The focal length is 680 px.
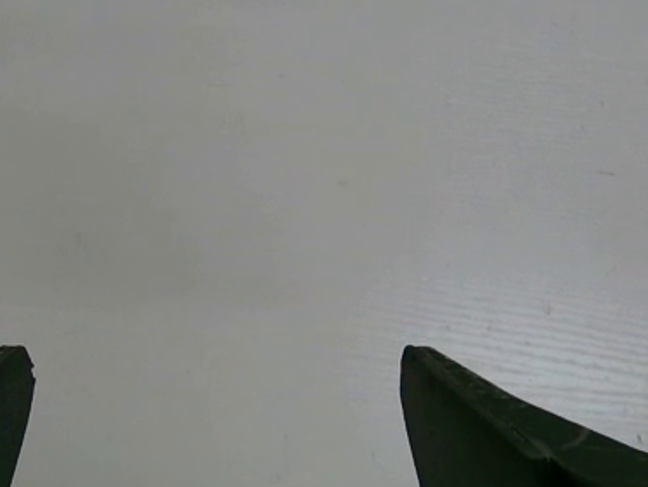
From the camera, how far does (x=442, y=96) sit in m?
0.42

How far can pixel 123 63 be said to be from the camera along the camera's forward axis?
416mm

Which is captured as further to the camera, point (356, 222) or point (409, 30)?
point (409, 30)

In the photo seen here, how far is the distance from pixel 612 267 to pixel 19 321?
0.33 metres

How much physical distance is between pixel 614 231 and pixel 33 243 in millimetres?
330

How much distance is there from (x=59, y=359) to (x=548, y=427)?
31.7cm

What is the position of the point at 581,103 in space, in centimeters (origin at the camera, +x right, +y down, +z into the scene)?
(15.0, -8.2, 42.5)

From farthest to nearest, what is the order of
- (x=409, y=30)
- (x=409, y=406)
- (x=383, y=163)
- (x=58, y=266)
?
1. (x=409, y=30)
2. (x=383, y=163)
3. (x=58, y=266)
4. (x=409, y=406)

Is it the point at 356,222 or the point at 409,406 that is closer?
the point at 409,406

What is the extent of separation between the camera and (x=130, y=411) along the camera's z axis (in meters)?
0.35

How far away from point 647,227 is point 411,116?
145 mm

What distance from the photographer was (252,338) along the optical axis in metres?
0.37

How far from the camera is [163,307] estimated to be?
371 millimetres

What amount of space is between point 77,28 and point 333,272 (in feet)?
0.74

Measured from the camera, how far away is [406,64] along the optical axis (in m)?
0.43

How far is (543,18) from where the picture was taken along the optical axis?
17.40 inches

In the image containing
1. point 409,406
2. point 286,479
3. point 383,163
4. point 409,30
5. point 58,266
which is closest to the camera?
point 409,406

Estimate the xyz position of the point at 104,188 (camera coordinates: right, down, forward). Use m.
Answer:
(-0.129, -0.033, 0.390)

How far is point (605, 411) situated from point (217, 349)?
208 millimetres

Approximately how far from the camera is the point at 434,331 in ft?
1.24

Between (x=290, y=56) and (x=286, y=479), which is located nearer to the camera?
(x=286, y=479)

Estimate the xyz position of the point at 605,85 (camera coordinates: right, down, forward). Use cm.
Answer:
(16.5, -9.2, 43.0)

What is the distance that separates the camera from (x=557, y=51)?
43.5 centimetres
